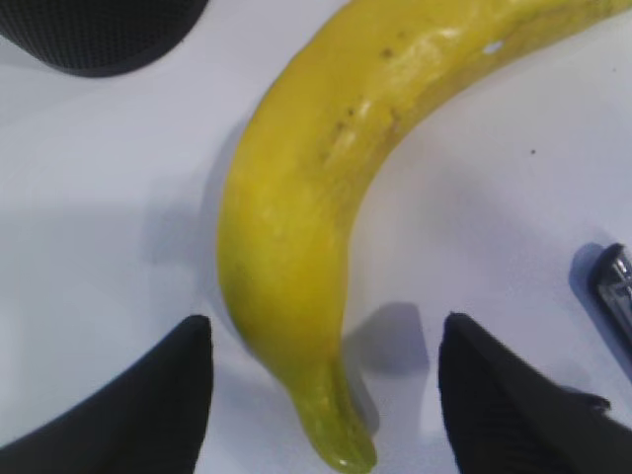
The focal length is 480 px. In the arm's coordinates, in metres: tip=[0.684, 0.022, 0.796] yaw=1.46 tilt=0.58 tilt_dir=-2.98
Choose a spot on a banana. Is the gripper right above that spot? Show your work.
Banana: pixel (316, 207)
Where the gripper would land: (325, 349)
Error right in the picture ≈ 0.000 m
Error up in the picture ≈ 0.032 m
Picture right, in the arm's axes = (cos(yaw), sin(yaw)) = (cos(1.46), sin(1.46)) = (0.111, 0.994)
Picture up, in the arm's axes = (-sin(yaw), cos(yaw)) = (-0.994, 0.111)
Move = error right · picture right + error up · picture up = 0.000 · (0.111, 0.994) + 0.032 · (-0.994, 0.111) = (-0.032, 0.004) m
Target = tip + move = (0.684, 0.022) + (-0.032, 0.004) = (0.652, 0.026) m
Length of the move = √((-0.032)² + 0.004²) = 0.032 m
Lined up (within 0.02 m)? 0.032 ≥ 0.02, so no
